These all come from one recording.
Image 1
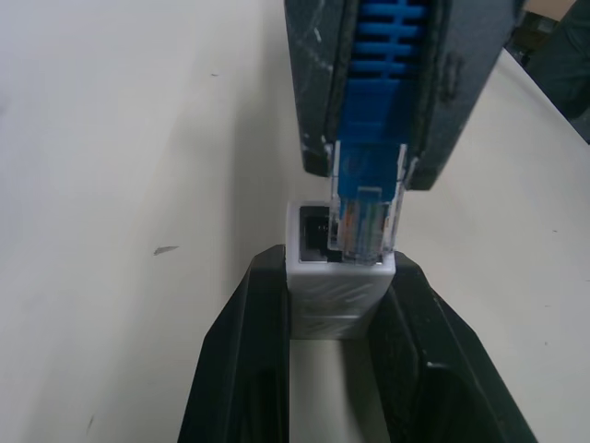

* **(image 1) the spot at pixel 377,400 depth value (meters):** 0.082
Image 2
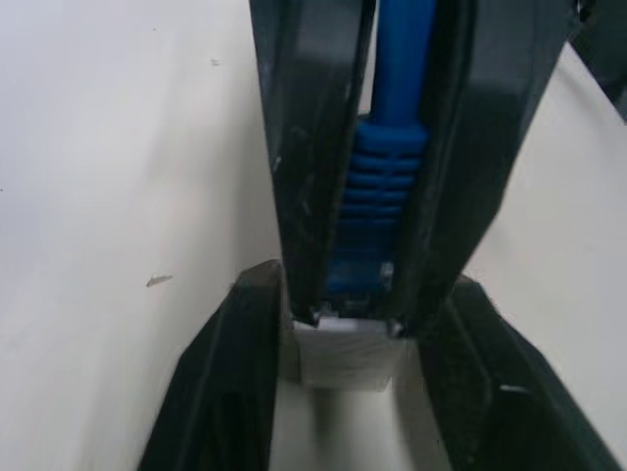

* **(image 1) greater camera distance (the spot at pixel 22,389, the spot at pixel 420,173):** spot at pixel 22,389
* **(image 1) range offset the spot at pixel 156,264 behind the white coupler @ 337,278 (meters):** 0.036
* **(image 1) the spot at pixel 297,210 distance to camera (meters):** 0.077
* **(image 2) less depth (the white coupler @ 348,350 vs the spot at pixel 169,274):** white coupler @ 348,350
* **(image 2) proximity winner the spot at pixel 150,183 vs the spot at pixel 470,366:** spot at pixel 470,366
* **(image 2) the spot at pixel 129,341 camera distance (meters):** 0.100
